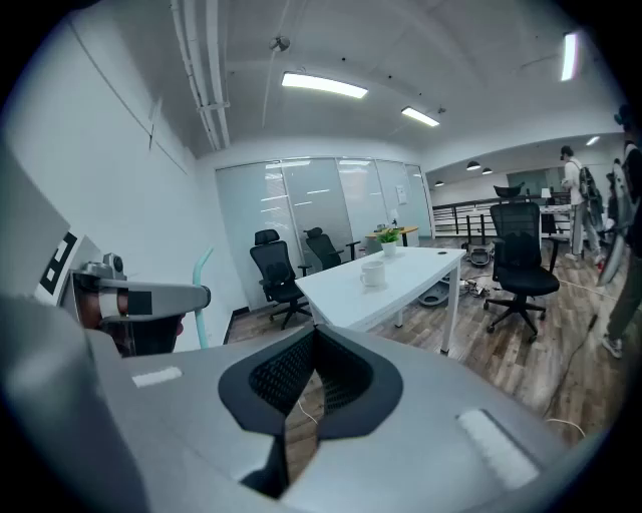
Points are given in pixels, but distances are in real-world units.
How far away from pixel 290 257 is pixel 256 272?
0.605 meters

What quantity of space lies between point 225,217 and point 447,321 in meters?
2.837

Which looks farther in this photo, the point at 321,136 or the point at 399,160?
the point at 399,160

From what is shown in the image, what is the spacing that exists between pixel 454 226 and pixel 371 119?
3.633 metres

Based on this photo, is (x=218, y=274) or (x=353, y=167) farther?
(x=353, y=167)

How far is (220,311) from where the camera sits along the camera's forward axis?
1.715m

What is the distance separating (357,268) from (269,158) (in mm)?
2405

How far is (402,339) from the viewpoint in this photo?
110.6 cm

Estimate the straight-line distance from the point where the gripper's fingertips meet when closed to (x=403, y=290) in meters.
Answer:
0.516

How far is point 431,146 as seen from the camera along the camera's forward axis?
3073mm

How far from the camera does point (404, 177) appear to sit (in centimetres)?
337.5

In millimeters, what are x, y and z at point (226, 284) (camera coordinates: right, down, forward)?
(-1466, 479, 2131)

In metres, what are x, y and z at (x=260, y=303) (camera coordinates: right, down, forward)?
(-0.989, 0.823, 2.354)

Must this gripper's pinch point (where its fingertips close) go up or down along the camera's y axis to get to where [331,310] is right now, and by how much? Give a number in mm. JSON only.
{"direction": "down", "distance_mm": 143}

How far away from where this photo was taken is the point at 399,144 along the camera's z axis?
326.4cm

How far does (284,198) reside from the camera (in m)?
2.408

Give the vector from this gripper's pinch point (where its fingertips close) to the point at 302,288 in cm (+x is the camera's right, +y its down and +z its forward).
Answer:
(-8.5, 12.7, 66.7)

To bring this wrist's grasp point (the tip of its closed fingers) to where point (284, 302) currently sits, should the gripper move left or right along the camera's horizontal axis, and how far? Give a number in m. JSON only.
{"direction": "left", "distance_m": 0.357}

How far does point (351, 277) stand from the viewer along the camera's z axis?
778 mm

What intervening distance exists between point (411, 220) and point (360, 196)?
1.671 metres

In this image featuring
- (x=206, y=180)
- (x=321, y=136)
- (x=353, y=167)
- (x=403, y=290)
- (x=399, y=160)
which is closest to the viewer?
(x=403, y=290)

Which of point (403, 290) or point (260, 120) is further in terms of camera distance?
point (260, 120)

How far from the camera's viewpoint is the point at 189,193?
1523mm

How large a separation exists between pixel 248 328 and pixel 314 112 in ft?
12.672

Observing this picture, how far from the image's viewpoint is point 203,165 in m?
1.861

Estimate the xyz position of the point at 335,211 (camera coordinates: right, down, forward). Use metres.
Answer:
(0.284, -0.770, 2.745)

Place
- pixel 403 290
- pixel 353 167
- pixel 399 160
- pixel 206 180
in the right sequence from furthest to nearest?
pixel 399 160 > pixel 353 167 > pixel 206 180 > pixel 403 290
